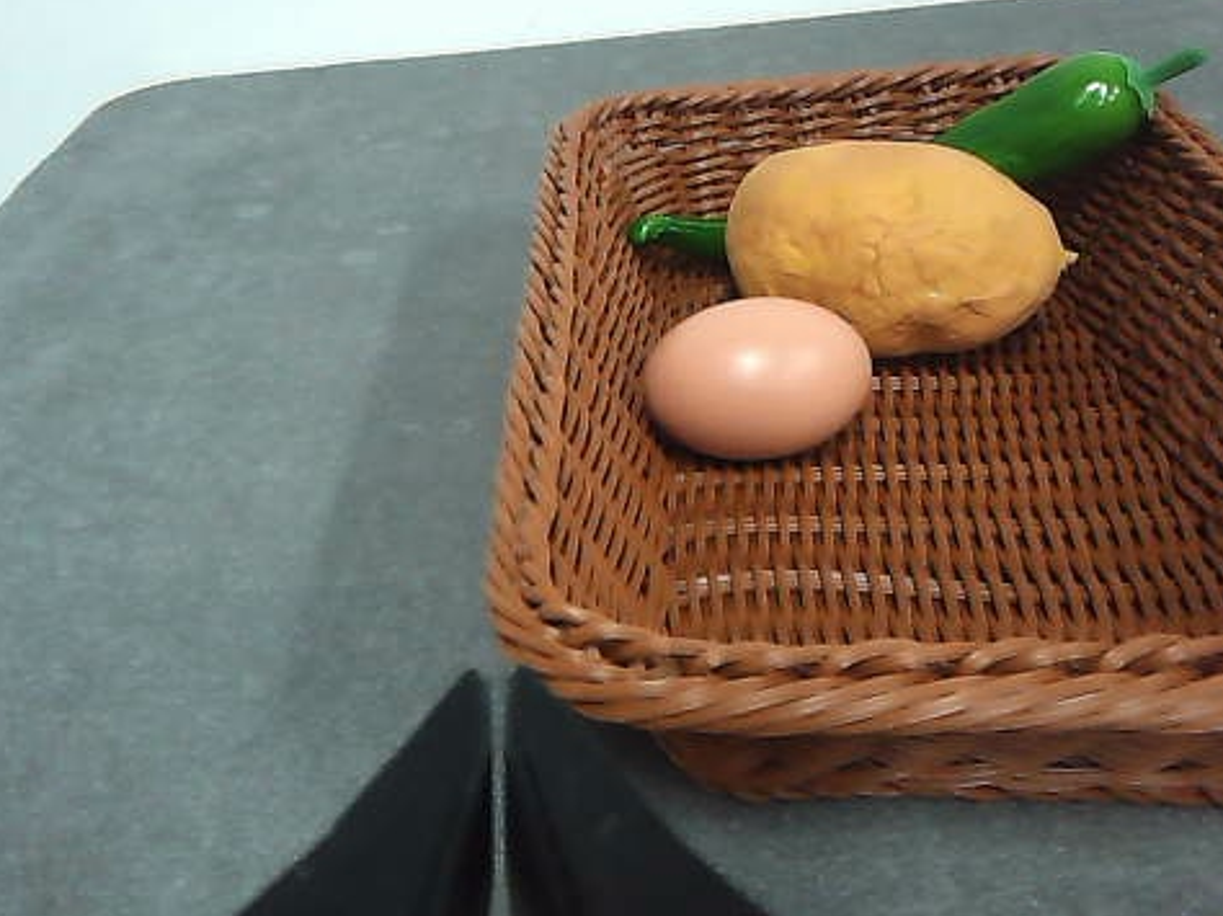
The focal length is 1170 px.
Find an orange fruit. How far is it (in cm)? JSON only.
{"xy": [894, 248], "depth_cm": 31.8}
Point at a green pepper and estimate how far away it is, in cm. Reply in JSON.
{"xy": [1048, 117], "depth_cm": 35.8}
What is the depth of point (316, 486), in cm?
35.2
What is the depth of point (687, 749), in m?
0.23
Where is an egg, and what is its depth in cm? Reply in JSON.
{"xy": [762, 378], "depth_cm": 29.6}
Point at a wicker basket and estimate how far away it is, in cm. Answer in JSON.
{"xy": [584, 579], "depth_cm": 24.0}
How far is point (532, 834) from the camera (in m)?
0.10
